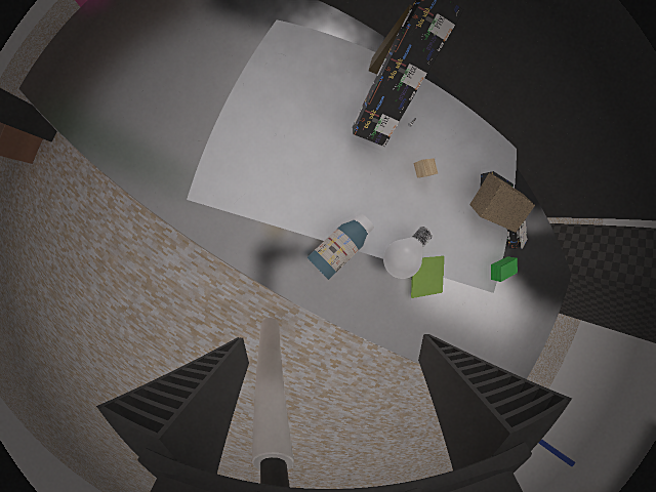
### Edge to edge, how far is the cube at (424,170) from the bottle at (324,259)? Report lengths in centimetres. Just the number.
13

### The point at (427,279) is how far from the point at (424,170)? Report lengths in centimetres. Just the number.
19

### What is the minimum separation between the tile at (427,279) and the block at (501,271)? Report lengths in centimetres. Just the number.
15

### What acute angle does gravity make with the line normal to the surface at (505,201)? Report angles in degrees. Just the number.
38

